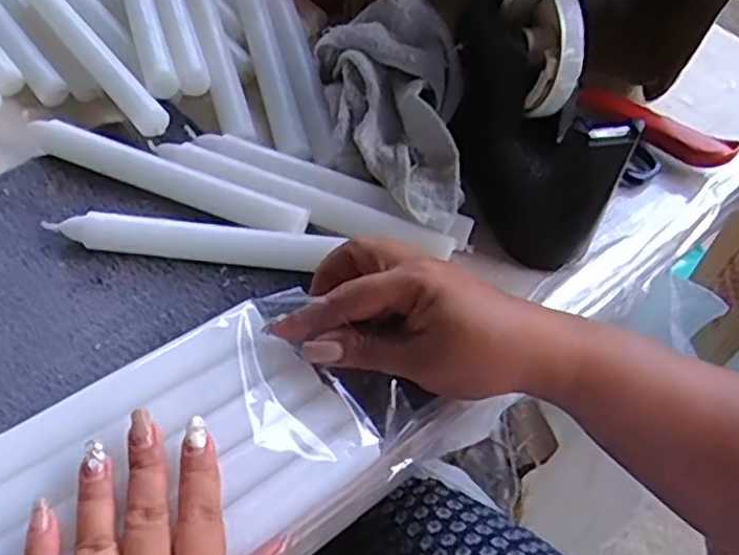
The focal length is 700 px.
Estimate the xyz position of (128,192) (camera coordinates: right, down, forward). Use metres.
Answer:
(-0.156, -0.055, 0.447)

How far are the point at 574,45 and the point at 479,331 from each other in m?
0.196

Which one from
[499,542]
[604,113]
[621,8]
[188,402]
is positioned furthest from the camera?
[621,8]

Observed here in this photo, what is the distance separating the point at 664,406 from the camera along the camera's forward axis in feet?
1.102

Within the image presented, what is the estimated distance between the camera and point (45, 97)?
1.610 feet

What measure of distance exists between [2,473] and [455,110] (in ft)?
1.104

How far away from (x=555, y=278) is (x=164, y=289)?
0.241 meters

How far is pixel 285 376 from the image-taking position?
1.161ft

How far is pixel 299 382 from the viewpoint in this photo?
0.356m

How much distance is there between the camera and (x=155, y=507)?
28.7cm

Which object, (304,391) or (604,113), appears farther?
(604,113)

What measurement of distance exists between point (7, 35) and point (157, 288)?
26.3 centimetres

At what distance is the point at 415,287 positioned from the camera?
1.104 feet

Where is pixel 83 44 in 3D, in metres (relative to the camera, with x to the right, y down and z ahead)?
(-0.204, -0.166, 0.490)

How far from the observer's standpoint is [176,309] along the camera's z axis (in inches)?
15.46

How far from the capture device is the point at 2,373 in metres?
0.353

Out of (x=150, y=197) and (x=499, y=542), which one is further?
(x=499, y=542)

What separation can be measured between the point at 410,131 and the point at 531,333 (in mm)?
182

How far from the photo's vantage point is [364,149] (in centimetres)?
45.6

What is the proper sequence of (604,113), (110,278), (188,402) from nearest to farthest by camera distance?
(188,402)
(110,278)
(604,113)

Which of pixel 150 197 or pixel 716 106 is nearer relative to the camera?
pixel 150 197

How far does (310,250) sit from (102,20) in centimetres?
28.3

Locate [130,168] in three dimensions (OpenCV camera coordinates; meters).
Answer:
(-0.154, -0.070, 0.443)
